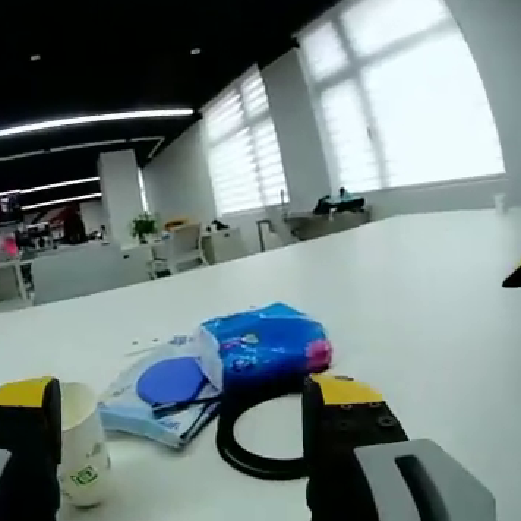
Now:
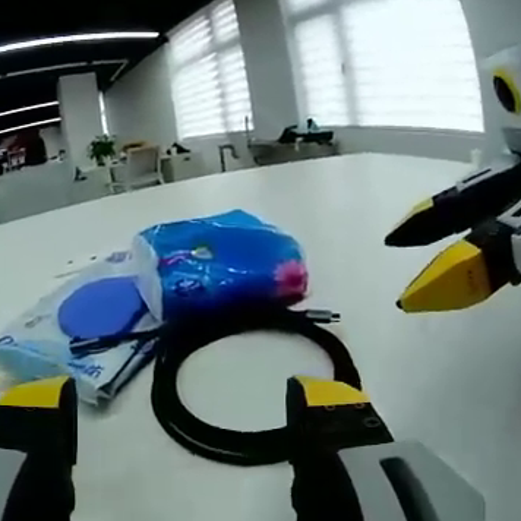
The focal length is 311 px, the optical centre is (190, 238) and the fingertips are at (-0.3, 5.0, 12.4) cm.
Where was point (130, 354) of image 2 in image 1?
[199, 414]
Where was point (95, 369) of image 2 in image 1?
[174, 424]
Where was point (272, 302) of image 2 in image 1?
[304, 372]
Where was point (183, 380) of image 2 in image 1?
[239, 429]
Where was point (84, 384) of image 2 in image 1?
[167, 433]
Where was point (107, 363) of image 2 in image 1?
[182, 420]
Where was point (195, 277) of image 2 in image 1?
[246, 357]
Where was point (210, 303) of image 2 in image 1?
[257, 376]
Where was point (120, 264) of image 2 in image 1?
[182, 346]
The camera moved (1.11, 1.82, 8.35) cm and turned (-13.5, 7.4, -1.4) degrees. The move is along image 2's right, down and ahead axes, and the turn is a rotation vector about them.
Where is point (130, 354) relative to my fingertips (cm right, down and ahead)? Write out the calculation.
Same point in image 1: (199, 414)
Lens distortion: too large to triangulate
Depth ≈ 19.9 cm
Right of the camera ≈ -4.0 cm
Down from the camera ≈ 8.0 cm
Offset = (right, down, depth) - fingertips = (-4.0, 8.0, 19.9) - (-0.3, 5.0, 12.4) = (-3.7, 3.0, 7.5) cm
If I closed now, would that point be between the fingertips? no
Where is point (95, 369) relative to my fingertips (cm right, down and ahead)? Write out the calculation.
Same point in image 1: (174, 424)
Lens distortion: too large to triangulate
Depth ≈ 18.2 cm
Right of the camera ≈ -6.1 cm
Down from the camera ≈ 8.5 cm
Offset = (right, down, depth) - fingertips = (-6.1, 8.5, 18.2) - (-0.3, 5.0, 12.4) = (-5.8, 3.5, 5.8) cm
If I closed now, would that point be between the fingertips? no
